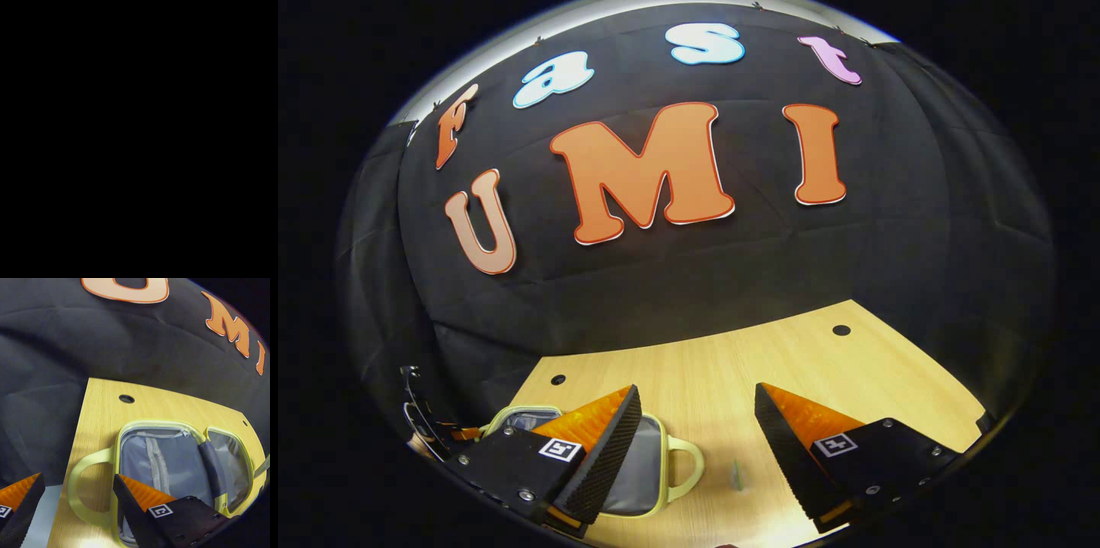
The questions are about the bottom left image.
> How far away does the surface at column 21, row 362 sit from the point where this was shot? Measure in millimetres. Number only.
315
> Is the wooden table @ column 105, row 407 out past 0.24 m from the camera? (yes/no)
yes
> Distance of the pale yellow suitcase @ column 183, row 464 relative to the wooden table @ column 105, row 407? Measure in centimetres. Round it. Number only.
26
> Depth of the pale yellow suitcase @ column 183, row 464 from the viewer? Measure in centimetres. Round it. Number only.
27
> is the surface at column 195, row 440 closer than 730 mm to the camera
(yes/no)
yes
